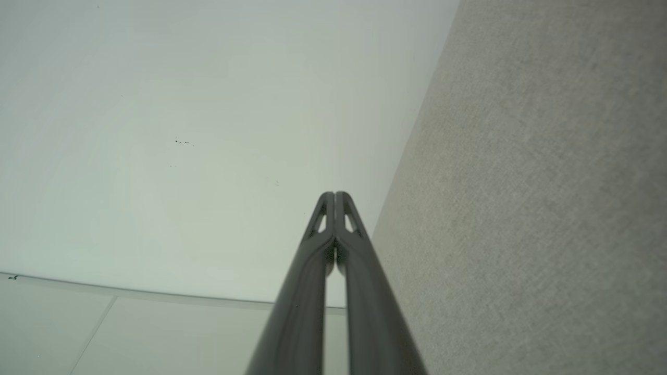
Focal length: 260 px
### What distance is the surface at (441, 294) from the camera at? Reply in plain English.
From the viewpoint of this photo, the surface at (441, 294) is 24.1 cm away.

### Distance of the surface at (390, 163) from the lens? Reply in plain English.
In this image, the depth of the surface at (390, 163) is roughly 67.6 cm.

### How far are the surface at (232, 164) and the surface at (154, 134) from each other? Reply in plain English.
The distance from the surface at (232, 164) to the surface at (154, 134) is 19.8 cm.

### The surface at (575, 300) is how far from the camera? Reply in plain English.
The distance between the camera and the surface at (575, 300) comes out to 12.8 cm.

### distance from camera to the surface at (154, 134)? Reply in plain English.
The distance between the camera and the surface at (154, 134) comes out to 62.1 cm.

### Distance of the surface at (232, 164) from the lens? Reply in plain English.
The camera is separated from the surface at (232, 164) by 67.9 cm.

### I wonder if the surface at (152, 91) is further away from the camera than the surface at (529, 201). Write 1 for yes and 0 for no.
1

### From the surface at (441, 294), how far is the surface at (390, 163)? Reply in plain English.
Taking depth into account, the surface at (441, 294) and the surface at (390, 163) are 46.6 cm apart.

